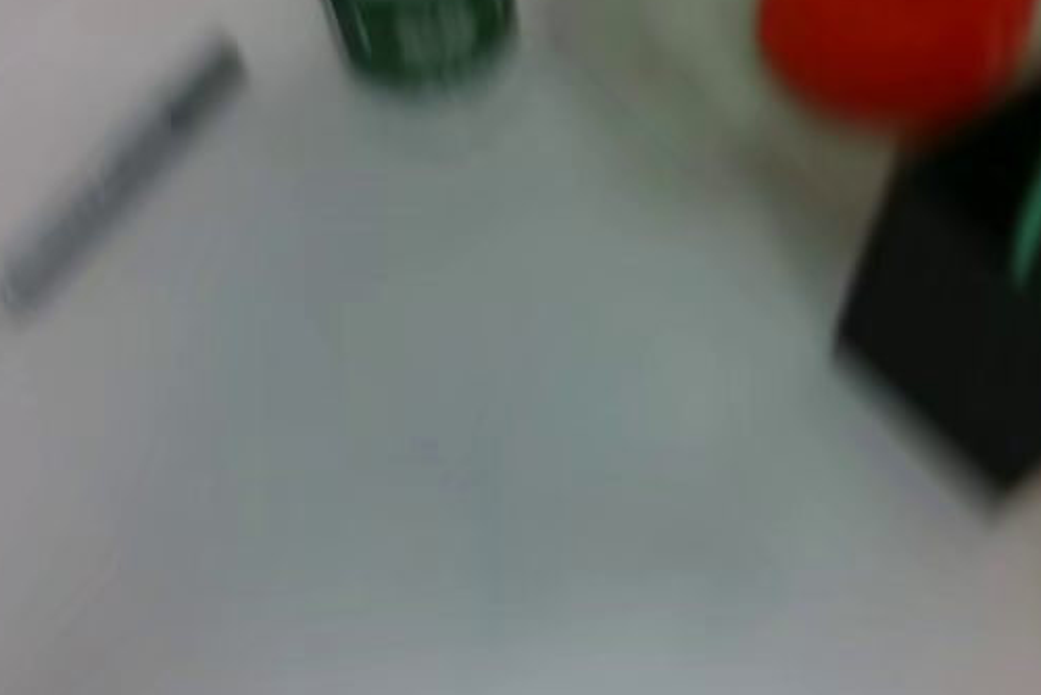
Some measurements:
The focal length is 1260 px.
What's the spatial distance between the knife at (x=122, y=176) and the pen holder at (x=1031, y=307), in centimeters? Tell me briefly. The distance from the knife at (x=122, y=176) to the pen holder at (x=1031, y=307) is 27.0 cm.
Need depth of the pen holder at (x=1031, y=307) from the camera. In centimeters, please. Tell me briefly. The pen holder at (x=1031, y=307) is at a depth of 27.7 cm.
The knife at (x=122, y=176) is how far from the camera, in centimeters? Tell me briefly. Relative to the camera, the knife at (x=122, y=176) sits at a depth of 39.1 cm.
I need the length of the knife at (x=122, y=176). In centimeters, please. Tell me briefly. Measured along its longest side, the knife at (x=122, y=176) is about 10.6 cm.
